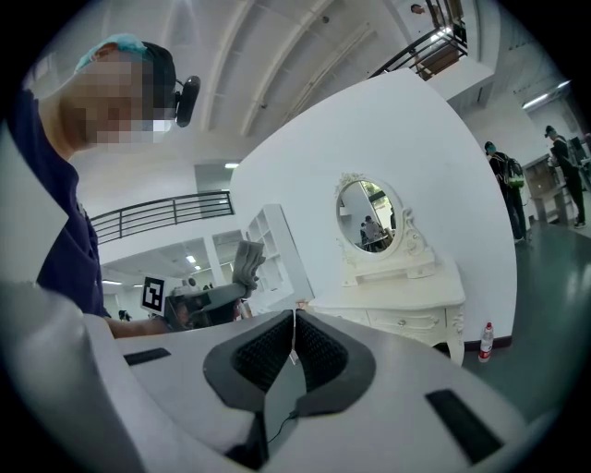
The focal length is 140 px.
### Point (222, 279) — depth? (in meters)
About 3.01 meters.

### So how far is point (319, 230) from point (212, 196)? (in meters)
About 3.75 meters.

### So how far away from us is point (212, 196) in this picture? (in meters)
About 3.69 meters.

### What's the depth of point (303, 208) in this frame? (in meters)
About 1.51 meters.

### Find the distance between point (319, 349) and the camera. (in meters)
About 0.08 meters.

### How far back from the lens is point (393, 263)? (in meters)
About 0.84 meters.

